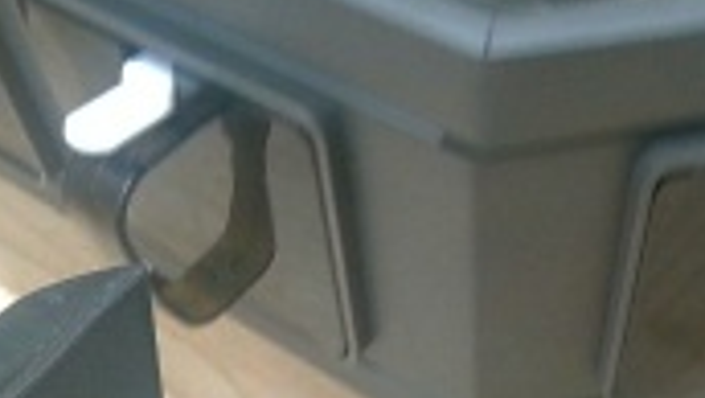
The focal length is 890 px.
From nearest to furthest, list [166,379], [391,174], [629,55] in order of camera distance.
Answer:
1. [629,55]
2. [391,174]
3. [166,379]

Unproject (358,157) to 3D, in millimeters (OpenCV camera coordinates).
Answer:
(2, -7, 150)

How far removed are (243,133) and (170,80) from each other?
0.050ft

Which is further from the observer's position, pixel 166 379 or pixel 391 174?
pixel 166 379

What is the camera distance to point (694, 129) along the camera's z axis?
13.1 centimetres

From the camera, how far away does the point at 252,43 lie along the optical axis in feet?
0.490

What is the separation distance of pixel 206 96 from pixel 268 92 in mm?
17

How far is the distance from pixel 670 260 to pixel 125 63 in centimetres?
10.5

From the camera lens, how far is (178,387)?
25.9cm

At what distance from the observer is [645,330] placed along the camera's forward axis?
0.542 ft

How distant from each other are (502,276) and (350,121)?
38mm

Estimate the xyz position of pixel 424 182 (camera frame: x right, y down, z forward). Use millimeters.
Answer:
(12, -3, 143)

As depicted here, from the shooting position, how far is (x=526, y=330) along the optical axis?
167 millimetres

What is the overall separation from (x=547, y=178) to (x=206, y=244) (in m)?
0.082

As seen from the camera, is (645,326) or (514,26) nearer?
(514,26)

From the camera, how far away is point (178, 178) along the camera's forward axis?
0.182 metres

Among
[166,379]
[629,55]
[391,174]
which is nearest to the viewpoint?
[629,55]

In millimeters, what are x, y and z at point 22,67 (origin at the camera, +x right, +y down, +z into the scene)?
(-72, -29, 215)

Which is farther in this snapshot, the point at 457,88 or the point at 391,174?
the point at 391,174

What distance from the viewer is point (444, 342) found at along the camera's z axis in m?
0.174

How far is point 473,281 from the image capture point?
153 millimetres

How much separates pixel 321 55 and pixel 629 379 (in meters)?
0.094

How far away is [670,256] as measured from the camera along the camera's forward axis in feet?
0.488
